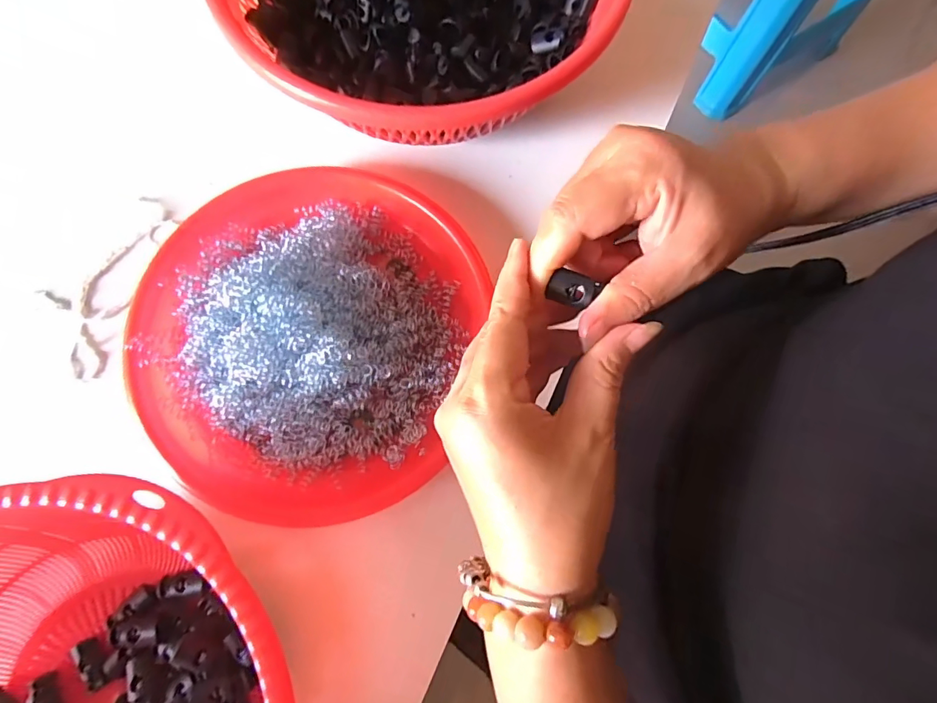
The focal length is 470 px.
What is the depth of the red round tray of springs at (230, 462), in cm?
29.8
